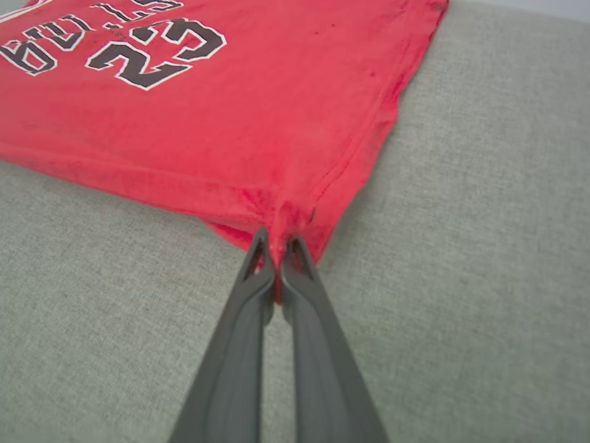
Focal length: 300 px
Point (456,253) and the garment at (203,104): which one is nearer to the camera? point (456,253)
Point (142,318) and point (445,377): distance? 141 mm
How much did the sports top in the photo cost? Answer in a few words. Can't tell from the photo.
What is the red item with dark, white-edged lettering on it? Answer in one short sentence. It is a sports jersey.
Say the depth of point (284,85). 200 mm
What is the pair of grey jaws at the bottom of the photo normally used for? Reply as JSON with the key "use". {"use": "gripping and holding objects"}
